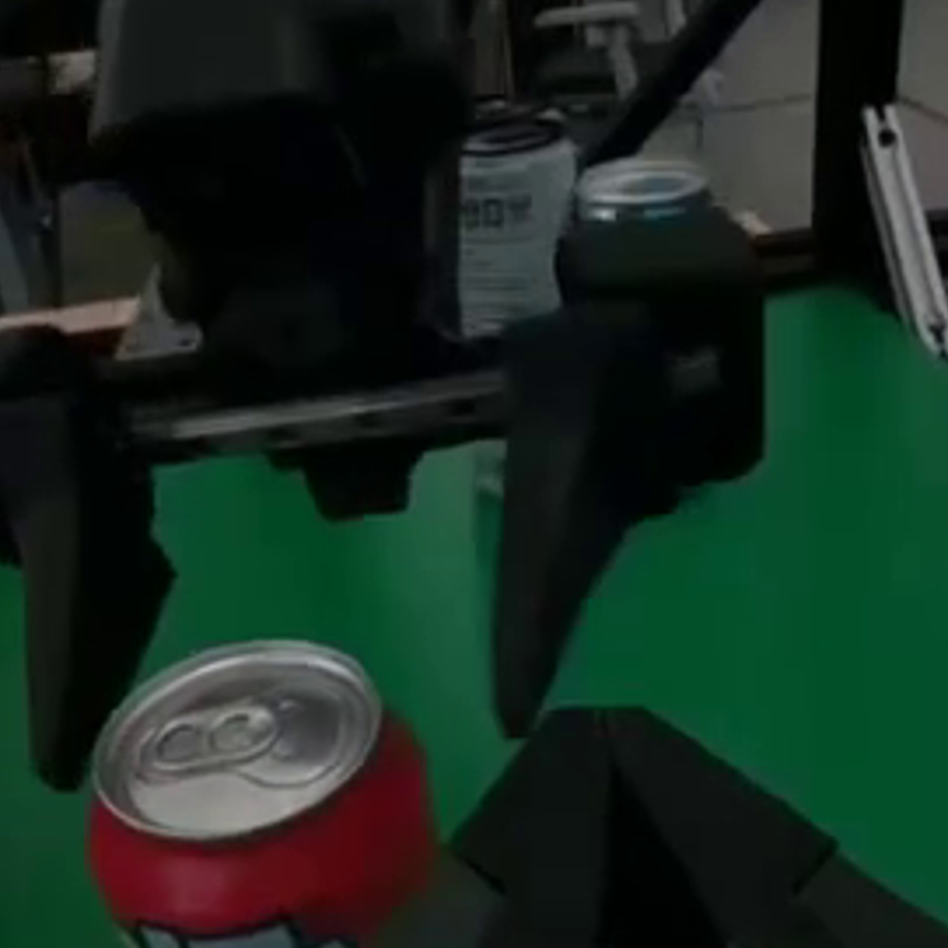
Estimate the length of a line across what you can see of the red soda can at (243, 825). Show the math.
Real size ≈ 6.0 cm
Edges: (104, 888), (417, 748)
Apparent size = √((417 − 104)² + (888 − 748)²) = 343 px
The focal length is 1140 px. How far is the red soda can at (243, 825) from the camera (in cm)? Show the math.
Depth = focal length × real size / apparent size = 1140 × 6.0 / 343 = 19.9 cm
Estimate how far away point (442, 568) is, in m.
0.469
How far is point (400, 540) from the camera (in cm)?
49.2
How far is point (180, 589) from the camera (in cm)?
47.8
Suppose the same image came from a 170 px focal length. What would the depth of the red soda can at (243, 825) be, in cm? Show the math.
Depth = focal length × real size / apparent size = 170 × 6.0 / 343 = 3.0 cm
